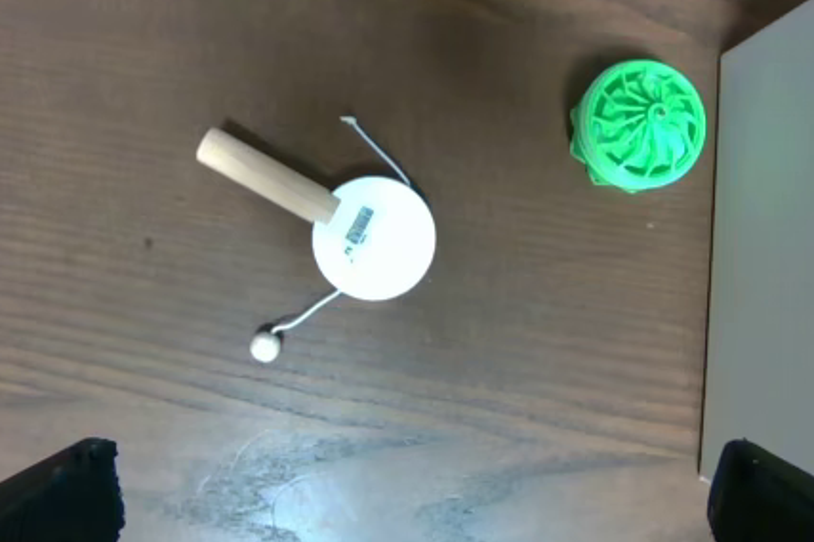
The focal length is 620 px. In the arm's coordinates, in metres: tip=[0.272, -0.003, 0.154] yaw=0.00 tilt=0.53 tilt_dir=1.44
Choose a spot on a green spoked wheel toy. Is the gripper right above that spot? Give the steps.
Green spoked wheel toy: pixel (637, 117)
Going straight down, the gripper lands at: (375, 361)
Offset right in the image: about 0.101 m
Offset up in the image: about 0.098 m
Image right, in the arm's axes = (cos(yaw), sin(yaw)) = (cos(0.00), sin(0.00)) = (1.000, 0.000)
Image up, in the arm's axes = (-sin(yaw), cos(yaw)) = (0.000, 1.000)
Move = offset right * image right + offset up * image up = 0.101 * (1.000, 0.000) + 0.098 * (0.000, 1.000) = (0.101, 0.098) m
Goal = tip + move = (0.272, -0.003) + (0.101, 0.098) = (0.373, 0.095) m
Distance to move = sqrt(0.101^2 + 0.098^2) = 0.141 m
Lined up (within 0.02 m)? 0.141 >= 0.02, so no
